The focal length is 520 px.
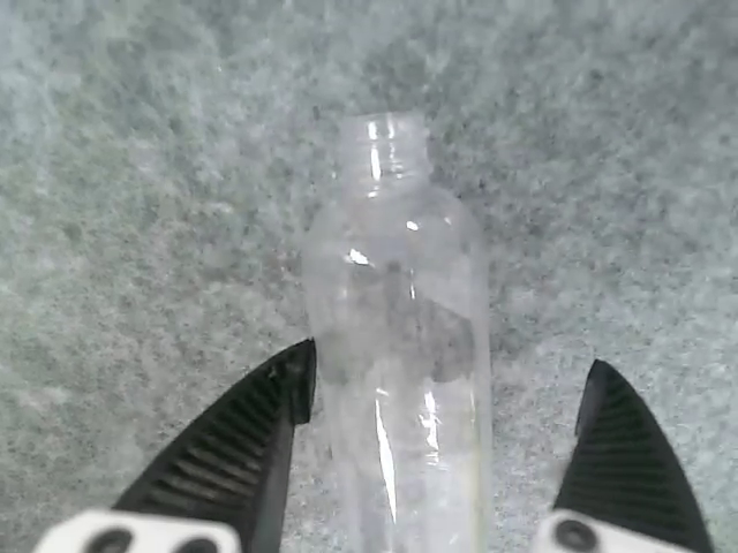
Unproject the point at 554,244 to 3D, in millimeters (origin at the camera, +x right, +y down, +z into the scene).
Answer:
(49, -9, 145)

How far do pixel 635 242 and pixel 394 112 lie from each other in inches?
3.02

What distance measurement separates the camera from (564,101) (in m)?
0.131

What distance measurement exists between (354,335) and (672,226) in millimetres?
93

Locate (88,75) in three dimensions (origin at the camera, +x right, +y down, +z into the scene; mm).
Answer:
(-68, -47, 122)

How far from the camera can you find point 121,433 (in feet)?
0.516

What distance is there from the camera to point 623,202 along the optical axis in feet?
0.464

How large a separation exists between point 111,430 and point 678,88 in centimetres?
18.3

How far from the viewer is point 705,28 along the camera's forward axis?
12.6 cm

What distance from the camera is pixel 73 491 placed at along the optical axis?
16.4 cm

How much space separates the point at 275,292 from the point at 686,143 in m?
0.116

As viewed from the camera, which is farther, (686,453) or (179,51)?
(686,453)

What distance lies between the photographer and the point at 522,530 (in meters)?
0.182

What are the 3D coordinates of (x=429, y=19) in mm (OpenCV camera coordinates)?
(12, -60, 122)

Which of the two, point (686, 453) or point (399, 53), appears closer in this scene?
point (399, 53)

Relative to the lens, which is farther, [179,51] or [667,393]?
[667,393]

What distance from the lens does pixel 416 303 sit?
136 mm

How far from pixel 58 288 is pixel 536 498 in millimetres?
161

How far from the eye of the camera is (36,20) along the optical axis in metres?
0.117

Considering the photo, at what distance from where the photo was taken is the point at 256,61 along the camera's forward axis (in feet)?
0.403
